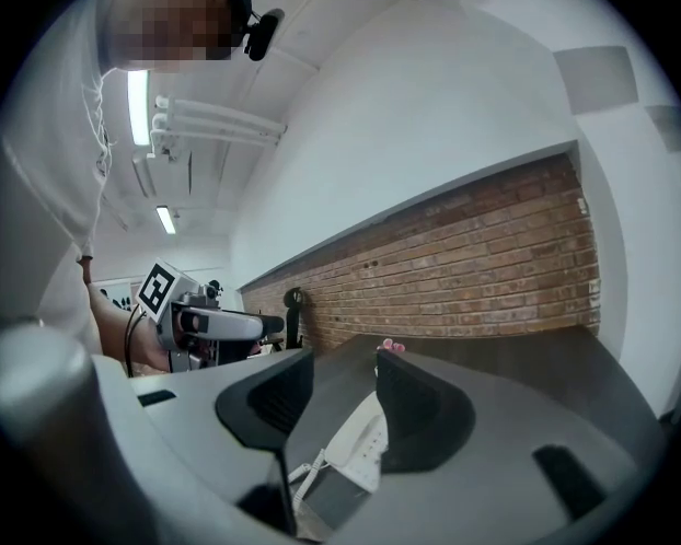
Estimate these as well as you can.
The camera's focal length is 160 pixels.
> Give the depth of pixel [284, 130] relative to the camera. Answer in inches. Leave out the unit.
55.3
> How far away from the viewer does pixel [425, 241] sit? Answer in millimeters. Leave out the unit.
749
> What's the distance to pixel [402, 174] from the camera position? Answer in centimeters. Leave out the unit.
64.9
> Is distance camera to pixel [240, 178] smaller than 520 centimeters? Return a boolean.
True
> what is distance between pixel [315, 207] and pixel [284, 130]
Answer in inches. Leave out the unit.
46.9
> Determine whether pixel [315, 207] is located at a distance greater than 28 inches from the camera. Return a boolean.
True
